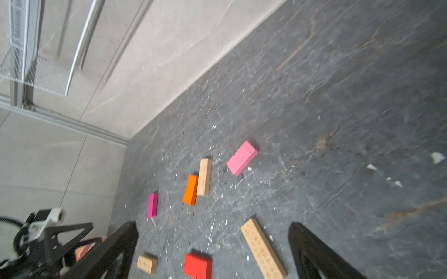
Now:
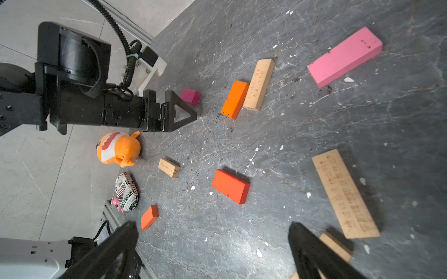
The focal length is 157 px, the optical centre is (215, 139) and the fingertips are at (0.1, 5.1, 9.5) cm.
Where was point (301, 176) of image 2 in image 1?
[240, 243]
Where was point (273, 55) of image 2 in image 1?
[210, 154]
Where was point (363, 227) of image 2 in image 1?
[275, 275]
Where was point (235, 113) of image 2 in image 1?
[193, 200]
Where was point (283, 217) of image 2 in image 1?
out of view
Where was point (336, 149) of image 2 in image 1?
[250, 219]
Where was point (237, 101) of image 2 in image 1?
[193, 190]
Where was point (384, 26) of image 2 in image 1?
[256, 137]
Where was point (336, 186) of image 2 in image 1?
[256, 246]
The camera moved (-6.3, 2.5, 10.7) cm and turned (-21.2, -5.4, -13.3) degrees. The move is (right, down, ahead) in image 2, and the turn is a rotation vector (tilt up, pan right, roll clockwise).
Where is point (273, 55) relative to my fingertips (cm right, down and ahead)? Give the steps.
Match in image 1: (210, 154)
Lens distortion: small
Corrected for the turn = (210, 154) rotated by (21.2, 5.4, 13.3) degrees = (228, 95)
Parallax in x = 228 - 273 = -45 px
Pixels from centre = 228 - 215 = 13 px
Depth = (focal length · move right - pixels from centre · move ahead) / parallax = (157 · (-6.3) - 13 · 10.7) / (-45) = (-989.1 - 139.1) / (-45) = -1128.2 / (-45) = 25.1 cm
Right of the camera ≈ 9.4 cm
Down from the camera ≈ -12.6 cm
From the fingertips = (right, down, depth) - fingertips = (9.4, -12.6, 25.1) - (0.1, 5.1, 9.5) = (9.3, -17.7, 15.6) cm
Between the fingers? no
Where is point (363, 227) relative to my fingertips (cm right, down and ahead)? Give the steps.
Match in image 1: (275, 275)
Lens distortion: small
Corrected for the turn = (275, 275) rotated by (21.2, 5.4, 13.3) degrees = (256, 207)
Parallax in x = 256 - 363 = -107 px
Pixels from centre = 256 - 215 = 41 px
Depth = (focal length · move right - pixels from centre · move ahead) / parallax = (157 · (-6.3) - 41 · 10.7) / (-107) = (-989.1 - 438.7) / (-107) = -1427.8 / (-107) = 13.3 cm
Right of the camera ≈ 12.6 cm
Down from the camera ≈ 7.0 cm
From the fingertips = (right, down, depth) - fingertips = (12.6, 7.0, 13.3) - (0.1, 5.1, 9.5) = (12.5, 1.9, 3.8) cm
Between the fingers? no
